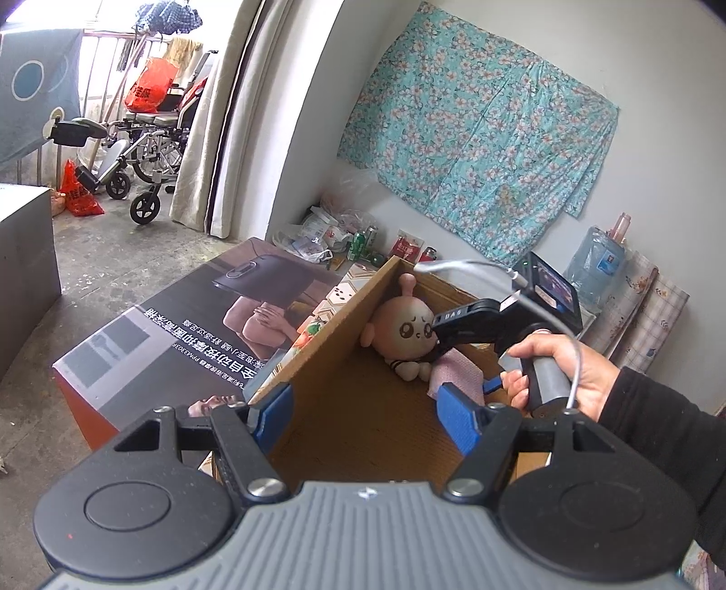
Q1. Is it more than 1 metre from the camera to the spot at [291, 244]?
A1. Yes

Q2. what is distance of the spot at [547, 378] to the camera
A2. 0.259 metres

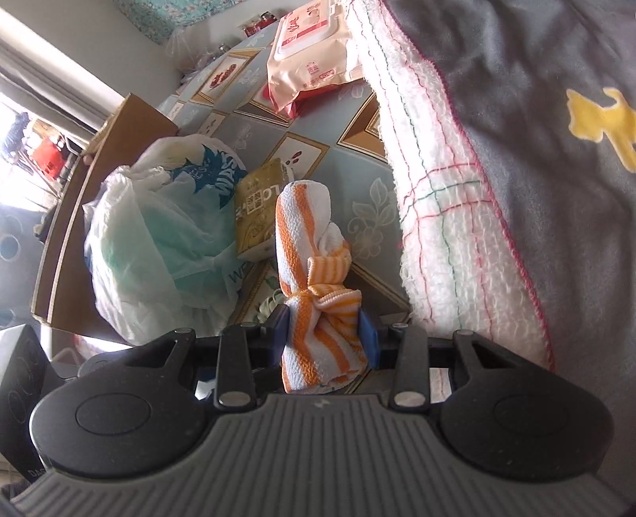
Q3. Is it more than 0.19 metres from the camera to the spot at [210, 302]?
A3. Yes

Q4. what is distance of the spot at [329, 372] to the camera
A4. 0.113 metres

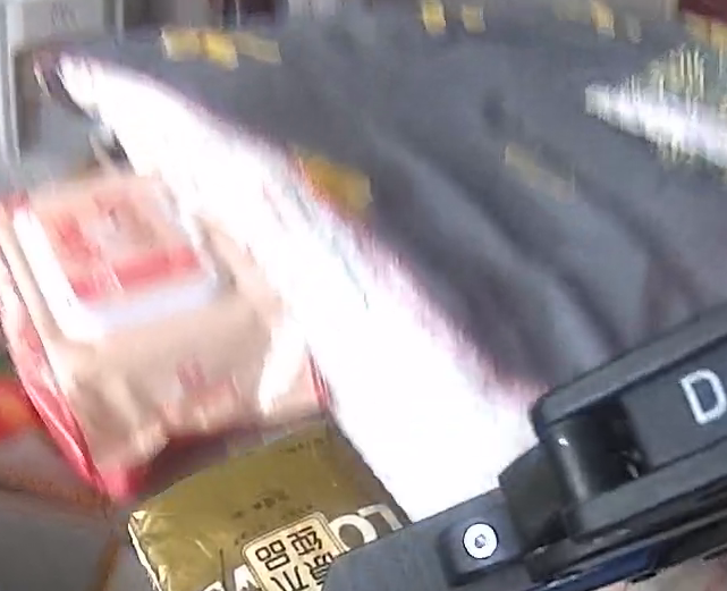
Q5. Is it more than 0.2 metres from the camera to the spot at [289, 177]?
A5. Yes

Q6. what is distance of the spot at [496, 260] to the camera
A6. 0.395 metres

